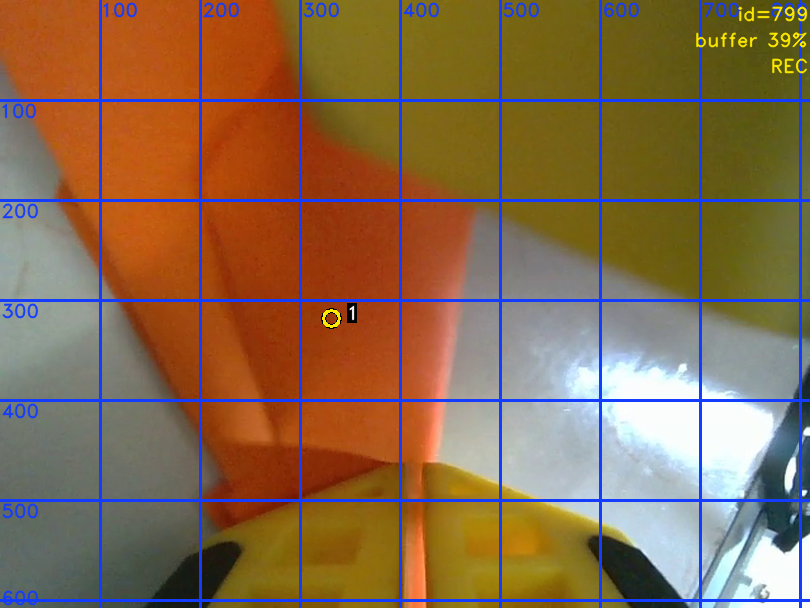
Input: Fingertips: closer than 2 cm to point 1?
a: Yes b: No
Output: b: No
